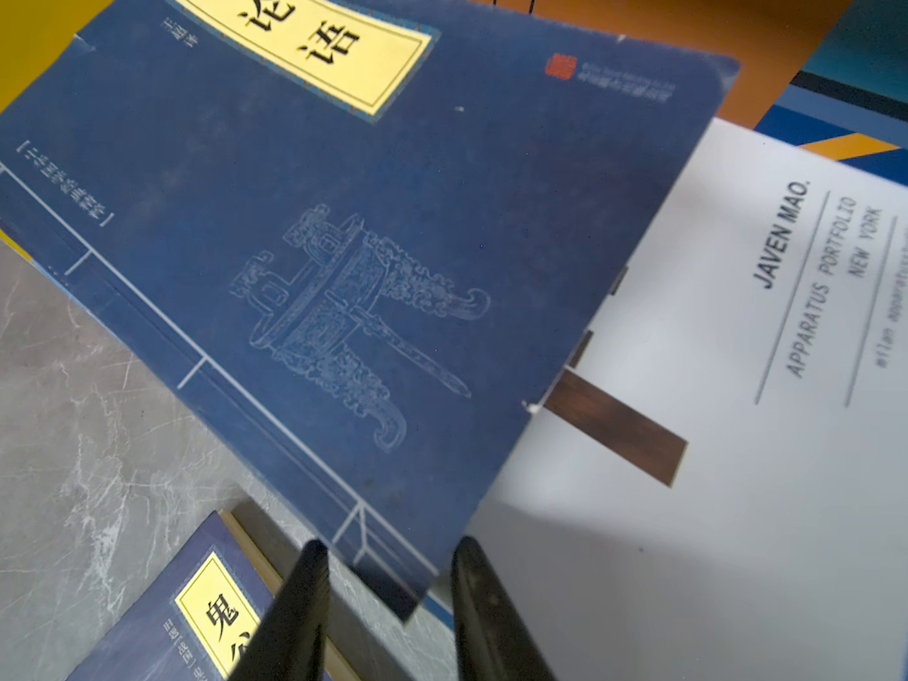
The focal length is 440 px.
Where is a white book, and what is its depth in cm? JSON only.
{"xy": [729, 588], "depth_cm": 9.4}
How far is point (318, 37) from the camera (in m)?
0.14
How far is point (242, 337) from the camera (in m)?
0.10
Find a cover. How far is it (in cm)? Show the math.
Pixel: (341, 183)
Edges: (176, 391), (528, 17)
Apparent size = √((528 − 176)² + (391 − 17)²) = 514 px
Actual size ≈ 13.2 cm
Distance = focal length × actual size ÷ apparent size = 440 × 13.2 ÷ 514 = 11.3 cm
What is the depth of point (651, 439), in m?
0.11
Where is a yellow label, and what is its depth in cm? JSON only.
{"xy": [345, 51], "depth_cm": 13.5}
